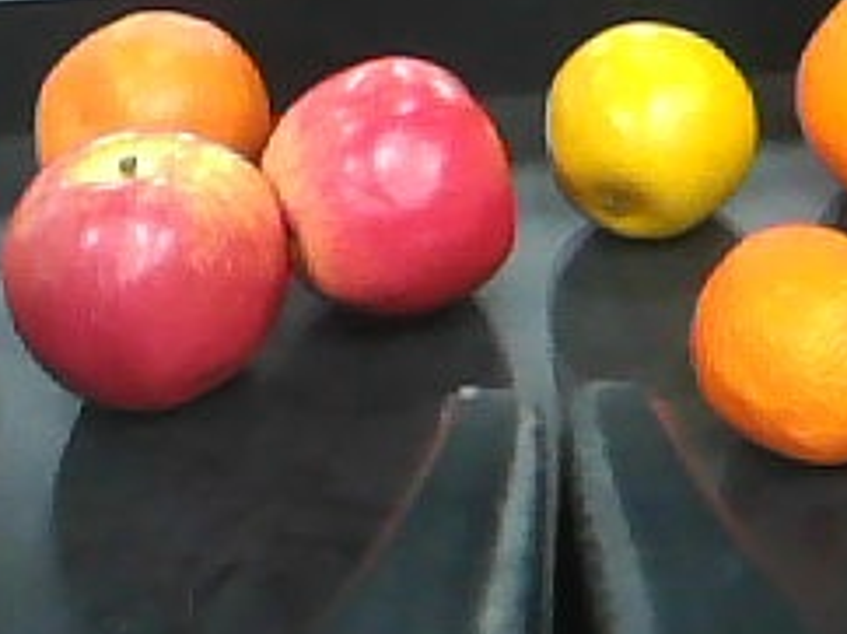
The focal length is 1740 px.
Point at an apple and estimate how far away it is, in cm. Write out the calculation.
Pixel: (145, 246)
Edges: (17, 331), (274, 203)
Size in the image = √((274 − 17)² + (331 − 203)²) = 287 px
Actual size ≈ 9.4 cm
Distance = focal length × actual size / size in the image = 1740 × 9.4 / 287 = 57.0 cm
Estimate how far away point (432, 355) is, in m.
0.625
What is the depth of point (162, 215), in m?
0.578
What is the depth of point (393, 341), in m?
0.634
